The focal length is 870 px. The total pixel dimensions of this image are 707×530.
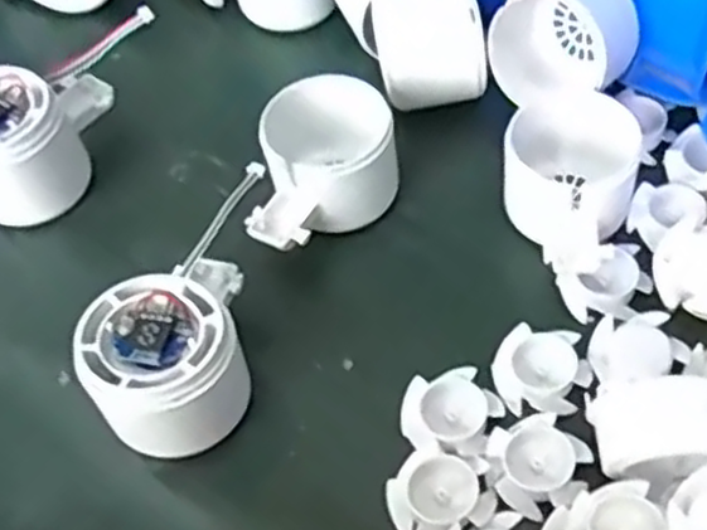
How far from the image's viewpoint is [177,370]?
1.065ft

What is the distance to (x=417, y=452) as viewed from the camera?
1.101ft

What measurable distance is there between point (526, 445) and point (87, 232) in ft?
0.798

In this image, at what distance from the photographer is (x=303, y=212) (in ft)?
1.309

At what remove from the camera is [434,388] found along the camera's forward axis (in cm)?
35.4

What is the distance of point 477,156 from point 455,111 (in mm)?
25

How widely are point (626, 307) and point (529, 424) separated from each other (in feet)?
0.238

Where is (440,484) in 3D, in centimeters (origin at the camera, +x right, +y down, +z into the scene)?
(3.5, 8.8, 33.6)

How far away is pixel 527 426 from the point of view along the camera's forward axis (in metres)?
0.340

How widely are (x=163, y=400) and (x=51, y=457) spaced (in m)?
0.074

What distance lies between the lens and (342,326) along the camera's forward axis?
427mm

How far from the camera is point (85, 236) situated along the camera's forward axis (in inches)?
17.63

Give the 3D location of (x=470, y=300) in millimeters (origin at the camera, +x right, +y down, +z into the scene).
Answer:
(60, 19, 431)

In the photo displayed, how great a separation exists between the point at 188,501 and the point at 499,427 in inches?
5.15

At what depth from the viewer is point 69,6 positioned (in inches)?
20.95

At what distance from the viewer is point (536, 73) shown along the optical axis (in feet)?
1.365

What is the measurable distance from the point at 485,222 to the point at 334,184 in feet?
0.281

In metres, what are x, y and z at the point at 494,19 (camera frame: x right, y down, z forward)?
(0.067, -0.112, 0.412)
